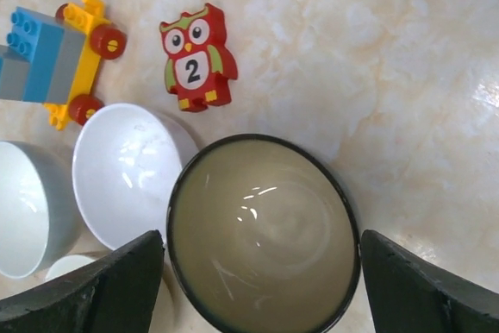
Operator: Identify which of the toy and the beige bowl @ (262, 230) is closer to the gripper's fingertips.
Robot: The beige bowl
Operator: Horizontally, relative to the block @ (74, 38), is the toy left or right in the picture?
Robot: Right
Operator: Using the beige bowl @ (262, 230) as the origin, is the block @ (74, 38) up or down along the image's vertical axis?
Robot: Up
